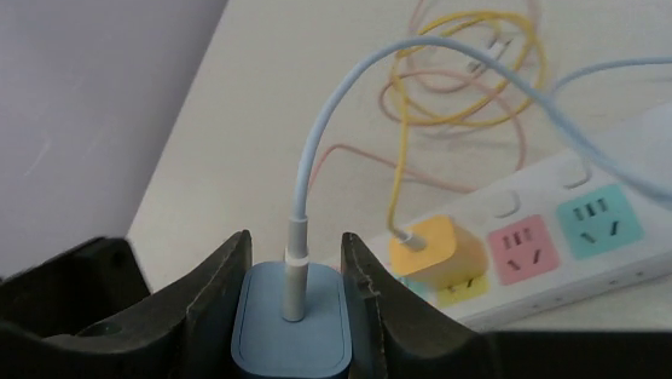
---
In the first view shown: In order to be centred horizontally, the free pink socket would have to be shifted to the left.
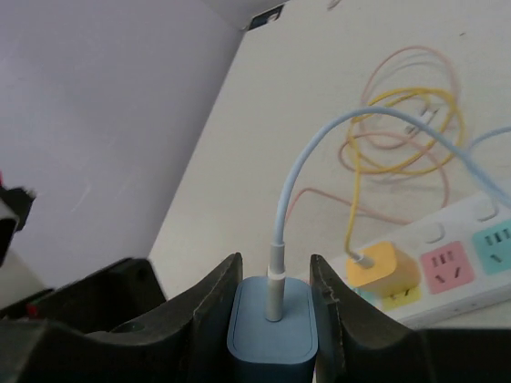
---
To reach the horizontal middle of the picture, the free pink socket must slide left.
